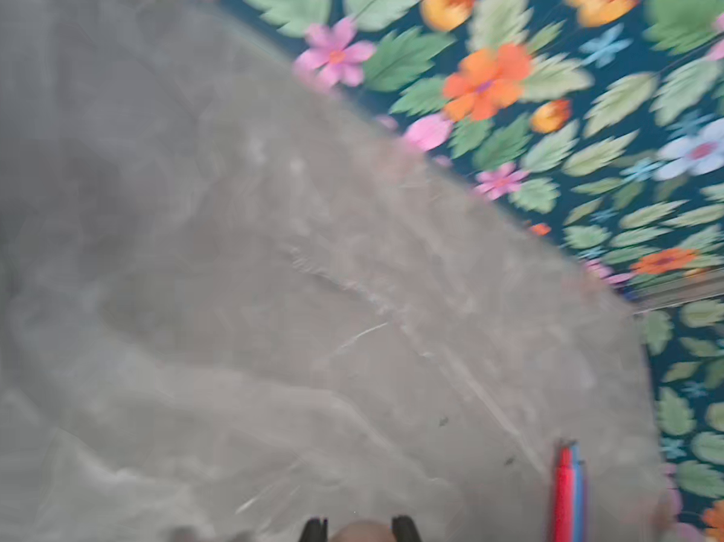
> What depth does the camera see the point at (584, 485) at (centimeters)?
44.5cm
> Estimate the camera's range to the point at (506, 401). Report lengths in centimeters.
39.2cm
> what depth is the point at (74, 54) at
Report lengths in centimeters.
22.9cm
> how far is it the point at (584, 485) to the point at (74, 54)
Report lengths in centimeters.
57.6cm
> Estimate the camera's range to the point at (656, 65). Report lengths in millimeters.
371mm
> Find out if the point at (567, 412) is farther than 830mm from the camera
no
